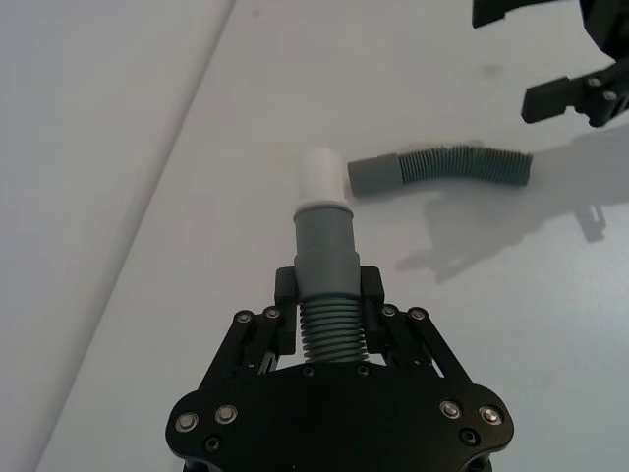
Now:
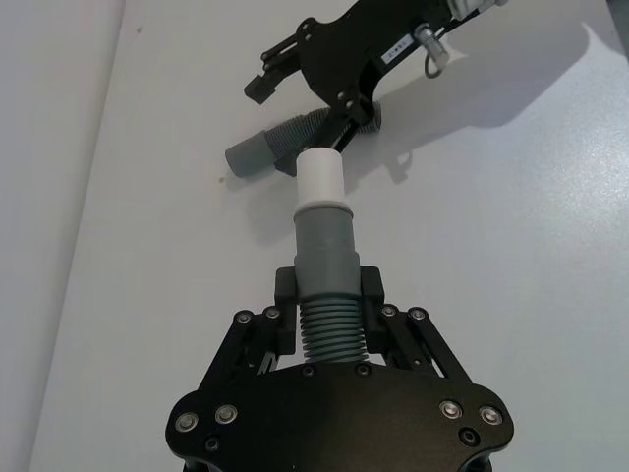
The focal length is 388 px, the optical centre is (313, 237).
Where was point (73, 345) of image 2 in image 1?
[135, 334]
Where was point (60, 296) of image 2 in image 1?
[128, 274]
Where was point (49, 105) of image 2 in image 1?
[154, 67]
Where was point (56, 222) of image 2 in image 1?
[135, 191]
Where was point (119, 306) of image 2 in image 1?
[195, 302]
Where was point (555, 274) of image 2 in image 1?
out of view
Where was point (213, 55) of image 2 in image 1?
[333, 57]
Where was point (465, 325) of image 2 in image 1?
[606, 428]
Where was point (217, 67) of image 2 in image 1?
[337, 70]
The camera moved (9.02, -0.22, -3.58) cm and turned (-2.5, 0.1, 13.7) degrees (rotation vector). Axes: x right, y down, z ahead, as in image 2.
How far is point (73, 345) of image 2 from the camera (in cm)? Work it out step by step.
In image 1: (135, 334)
Lens distortion: small
With the camera's turn undone = (135, 334) rotated by (2.5, -0.1, -13.7) degrees = (162, 355)
Disparity in x = 162 − 73 = 89 px
Pixels from centre = 162 − 313 = -151 px
Depth = (focal length × move right − pixels from centre × move ahead) ÷ disparity = (388 × 9.02 − (-151) × (-3.58)) ÷ 89 = (3499.76 − 540.58) ÷ 89 = 2959.18 ÷ 89 = 33.2 cm
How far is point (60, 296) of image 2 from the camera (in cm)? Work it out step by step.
In image 1: (128, 274)
Lens distortion: small
With the camera's turn undone = (128, 274) rotated by (2.5, -0.1, -13.7) degrees = (140, 300)
Disparity in x = 140 − 60 = 80 px
Pixels from centre = 140 − 313 = -173 px
Depth = (focal length × move right − pixels from centre × move ahead) ÷ disparity = (388 × 9.02 − (-173) × (-3.58)) ÷ 80 = (3499.76 − 619.34) ÷ 80 = 2880.42 ÷ 80 = 36.0 cm
